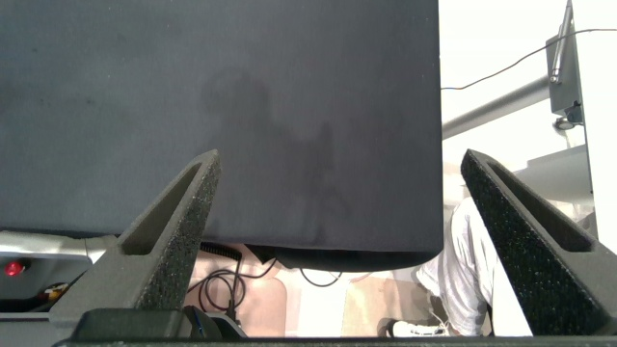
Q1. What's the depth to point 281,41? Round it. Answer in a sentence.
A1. The camera is separated from point 281,41 by 0.33 metres.

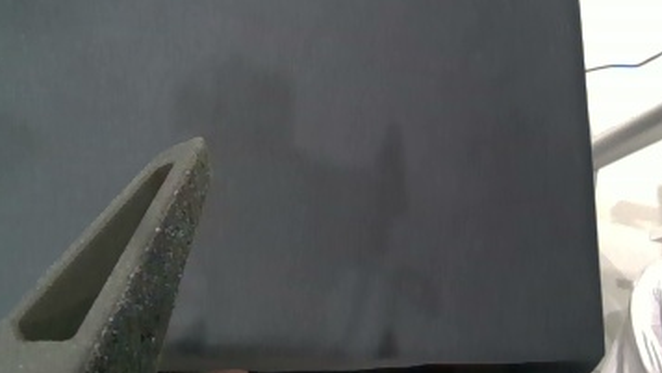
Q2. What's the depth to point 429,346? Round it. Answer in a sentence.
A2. The camera is separated from point 429,346 by 0.33 metres.

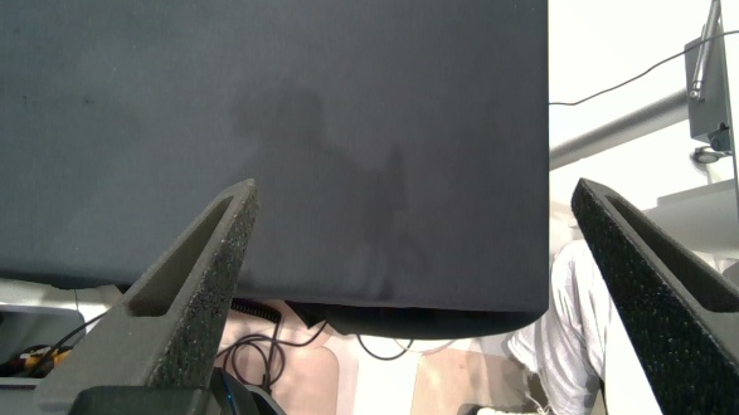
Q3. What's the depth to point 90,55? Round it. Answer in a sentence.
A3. The camera is separated from point 90,55 by 0.27 metres.

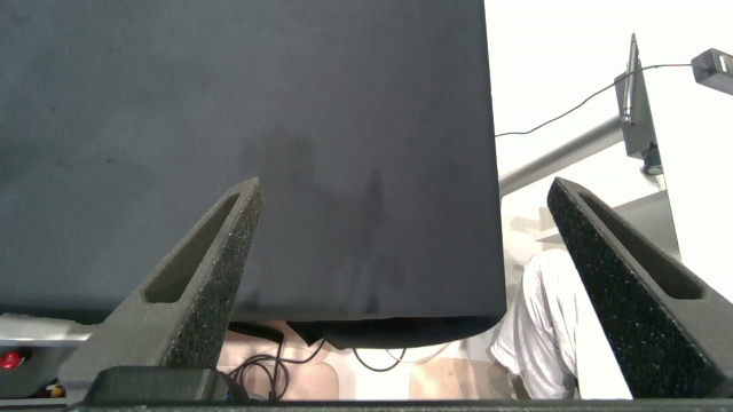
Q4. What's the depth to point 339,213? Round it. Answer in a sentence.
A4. The camera is separated from point 339,213 by 0.34 metres.

